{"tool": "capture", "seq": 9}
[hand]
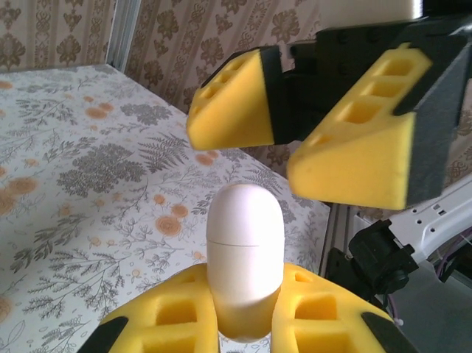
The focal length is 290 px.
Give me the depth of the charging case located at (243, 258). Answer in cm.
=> About 6.9cm.
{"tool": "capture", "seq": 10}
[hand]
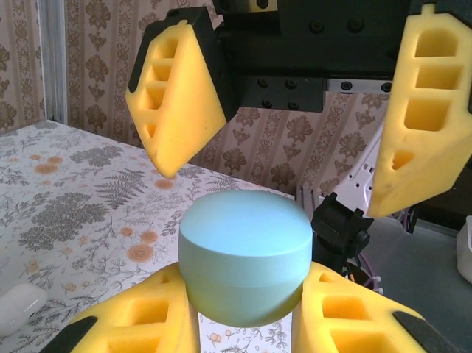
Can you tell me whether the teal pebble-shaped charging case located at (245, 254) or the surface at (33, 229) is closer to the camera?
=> The teal pebble-shaped charging case located at (245, 254).
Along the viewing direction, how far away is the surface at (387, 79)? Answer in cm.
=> About 13.9cm.
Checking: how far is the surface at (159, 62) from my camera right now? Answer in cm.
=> About 12.4cm.
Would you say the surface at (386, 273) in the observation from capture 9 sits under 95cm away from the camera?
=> Yep.
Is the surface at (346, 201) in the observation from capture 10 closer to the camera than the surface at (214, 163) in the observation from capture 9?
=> Yep.
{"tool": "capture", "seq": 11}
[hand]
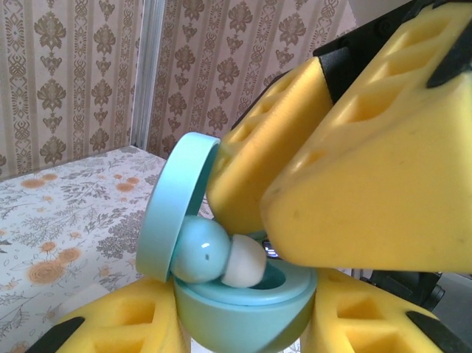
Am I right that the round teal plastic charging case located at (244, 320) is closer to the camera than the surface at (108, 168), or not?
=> Yep.
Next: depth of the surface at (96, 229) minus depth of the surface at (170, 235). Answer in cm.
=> About 45.5cm.
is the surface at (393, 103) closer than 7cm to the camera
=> Yep.
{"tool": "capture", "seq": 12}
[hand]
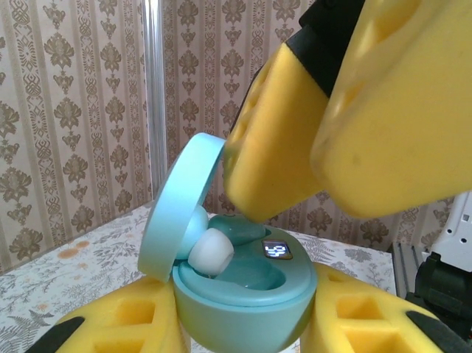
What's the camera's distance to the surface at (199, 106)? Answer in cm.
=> About 86.5cm.
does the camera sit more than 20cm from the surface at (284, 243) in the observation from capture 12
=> Nope.
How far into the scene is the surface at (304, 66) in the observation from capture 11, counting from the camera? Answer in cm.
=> About 9.7cm.
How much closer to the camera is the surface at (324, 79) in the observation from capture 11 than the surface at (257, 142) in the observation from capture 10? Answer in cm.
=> 67.6cm.
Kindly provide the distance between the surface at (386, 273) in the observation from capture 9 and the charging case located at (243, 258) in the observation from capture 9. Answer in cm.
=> About 40.5cm.
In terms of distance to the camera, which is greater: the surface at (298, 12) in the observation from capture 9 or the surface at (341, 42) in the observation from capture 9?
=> The surface at (298, 12) in the observation from capture 9.
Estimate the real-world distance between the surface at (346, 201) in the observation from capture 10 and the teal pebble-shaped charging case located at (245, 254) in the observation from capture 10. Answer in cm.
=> About 40.7cm.
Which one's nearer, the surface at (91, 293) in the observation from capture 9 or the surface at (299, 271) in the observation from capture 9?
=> The surface at (299, 271) in the observation from capture 9.
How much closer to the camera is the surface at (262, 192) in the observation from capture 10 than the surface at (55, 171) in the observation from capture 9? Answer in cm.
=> 32.6cm.
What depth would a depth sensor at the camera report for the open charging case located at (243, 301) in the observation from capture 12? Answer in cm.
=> About 7.3cm.
